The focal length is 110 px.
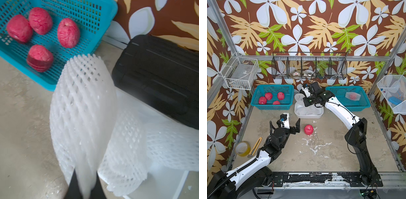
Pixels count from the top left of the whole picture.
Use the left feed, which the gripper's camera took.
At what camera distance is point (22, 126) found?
29.7cm

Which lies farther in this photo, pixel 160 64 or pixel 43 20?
pixel 43 20

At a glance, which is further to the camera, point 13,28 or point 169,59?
point 13,28

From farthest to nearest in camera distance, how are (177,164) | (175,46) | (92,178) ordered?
1. (175,46)
2. (177,164)
3. (92,178)

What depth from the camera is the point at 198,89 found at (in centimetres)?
26.1

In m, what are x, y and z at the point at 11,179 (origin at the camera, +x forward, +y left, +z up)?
(0.261, 0.229, -0.194)

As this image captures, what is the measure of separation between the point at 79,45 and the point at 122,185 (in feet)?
1.198

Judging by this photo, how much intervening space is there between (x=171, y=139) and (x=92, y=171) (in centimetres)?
18.2

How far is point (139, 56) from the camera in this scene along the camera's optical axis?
282 mm

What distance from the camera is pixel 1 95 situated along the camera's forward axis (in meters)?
0.322

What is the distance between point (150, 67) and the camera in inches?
10.80

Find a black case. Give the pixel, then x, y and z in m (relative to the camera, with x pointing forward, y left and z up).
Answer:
(175, 77), at (0.268, -0.160, 0.044)

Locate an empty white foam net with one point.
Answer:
(83, 112)

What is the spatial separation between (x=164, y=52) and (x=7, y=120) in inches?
17.87

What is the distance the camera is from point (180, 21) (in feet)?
0.904

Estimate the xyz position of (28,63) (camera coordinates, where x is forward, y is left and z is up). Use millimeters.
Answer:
(290, 200, 94)

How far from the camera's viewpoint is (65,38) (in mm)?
317

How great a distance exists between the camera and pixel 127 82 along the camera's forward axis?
0.888 ft

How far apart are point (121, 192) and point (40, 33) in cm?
46.4
